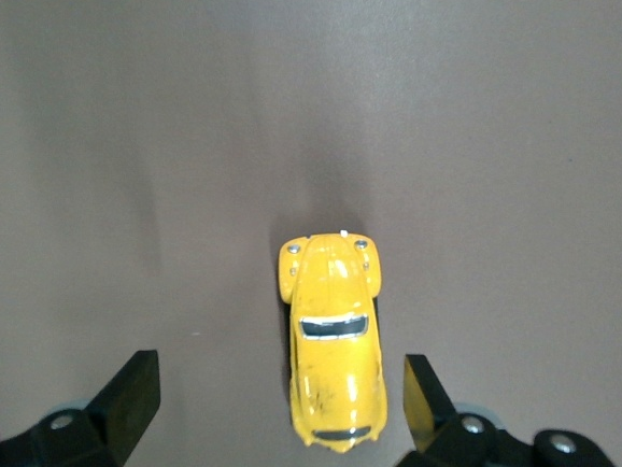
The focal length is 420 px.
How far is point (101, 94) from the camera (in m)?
0.202
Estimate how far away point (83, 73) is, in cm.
20.2
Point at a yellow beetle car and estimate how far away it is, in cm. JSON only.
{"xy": [329, 272], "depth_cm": 18.2}
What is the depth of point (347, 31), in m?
0.201
